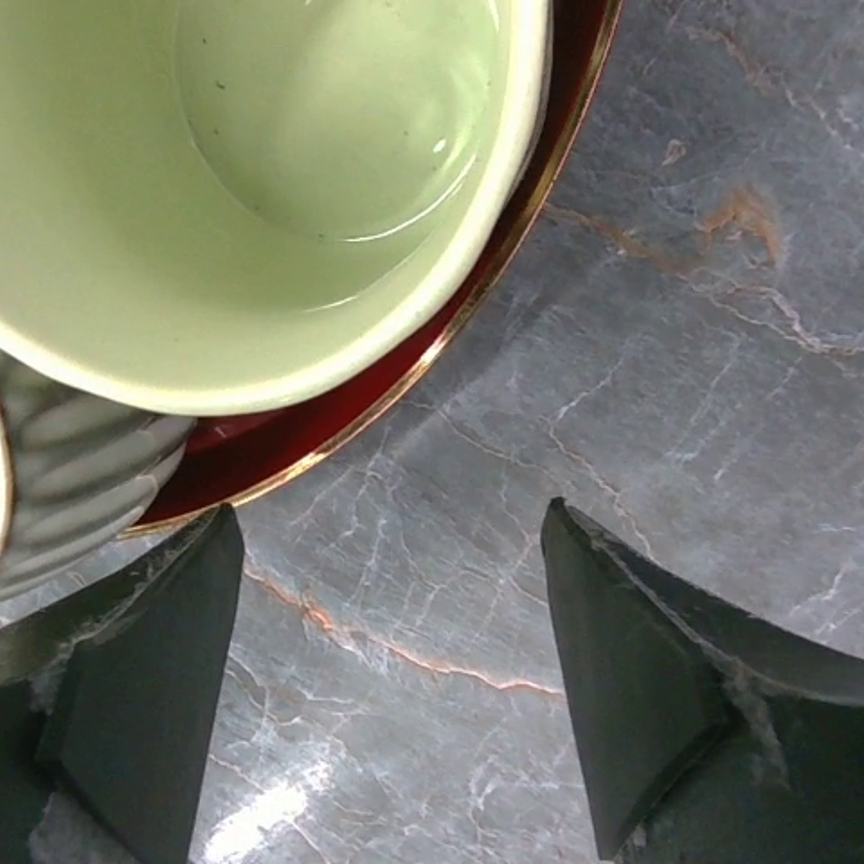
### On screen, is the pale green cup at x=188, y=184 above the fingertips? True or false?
True.

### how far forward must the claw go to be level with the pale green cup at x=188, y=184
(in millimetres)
61 mm or so.

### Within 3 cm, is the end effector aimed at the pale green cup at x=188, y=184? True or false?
False

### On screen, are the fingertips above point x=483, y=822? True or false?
True.

